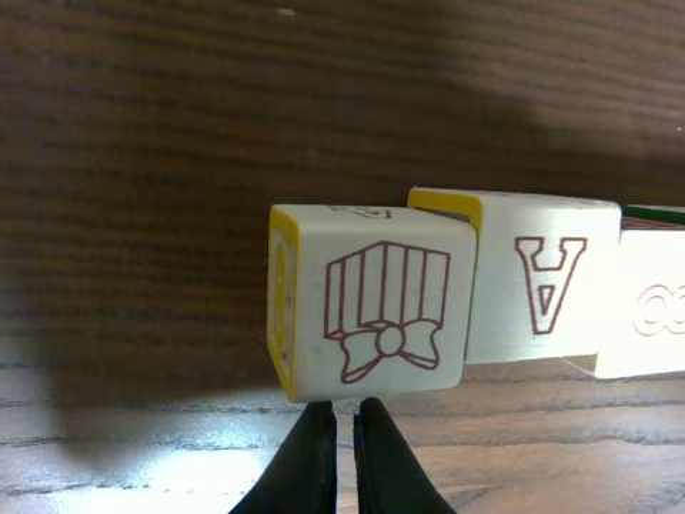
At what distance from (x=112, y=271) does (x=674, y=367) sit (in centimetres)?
11.9

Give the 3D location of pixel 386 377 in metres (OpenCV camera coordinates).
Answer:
(0.007, 0.020, 0.077)

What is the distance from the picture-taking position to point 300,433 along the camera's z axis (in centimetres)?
7.6

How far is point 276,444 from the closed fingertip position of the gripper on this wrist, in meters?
0.022

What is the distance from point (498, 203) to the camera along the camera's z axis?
78 mm

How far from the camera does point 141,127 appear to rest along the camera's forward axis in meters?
0.086

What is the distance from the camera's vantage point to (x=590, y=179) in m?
0.119

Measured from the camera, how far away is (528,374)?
0.416 feet

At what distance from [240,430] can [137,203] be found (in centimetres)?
5.4

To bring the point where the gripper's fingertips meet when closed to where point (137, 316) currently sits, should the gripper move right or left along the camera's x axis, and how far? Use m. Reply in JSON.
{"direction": "left", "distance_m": 0.041}

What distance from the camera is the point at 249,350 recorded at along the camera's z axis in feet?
0.332

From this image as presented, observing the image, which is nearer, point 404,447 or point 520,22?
point 404,447

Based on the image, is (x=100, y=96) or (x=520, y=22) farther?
(x=520, y=22)

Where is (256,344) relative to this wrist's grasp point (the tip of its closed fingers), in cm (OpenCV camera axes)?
(-1.9, -1.5, 0.6)

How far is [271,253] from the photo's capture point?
8.9 cm

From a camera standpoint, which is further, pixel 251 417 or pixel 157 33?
pixel 251 417

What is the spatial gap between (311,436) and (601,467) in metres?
0.116

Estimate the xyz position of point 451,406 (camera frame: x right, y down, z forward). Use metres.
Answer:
(0.029, 0.039, 0.121)

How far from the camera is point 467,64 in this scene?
10.3cm

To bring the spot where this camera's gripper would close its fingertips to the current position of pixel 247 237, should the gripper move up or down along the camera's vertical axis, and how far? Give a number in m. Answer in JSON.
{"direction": "up", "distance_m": 0.038}

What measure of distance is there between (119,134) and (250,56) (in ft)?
0.094

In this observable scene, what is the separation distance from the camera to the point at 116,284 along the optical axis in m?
0.091

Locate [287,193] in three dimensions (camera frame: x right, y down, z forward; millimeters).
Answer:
(-11, -13, 97)

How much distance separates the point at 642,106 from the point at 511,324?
0.080m
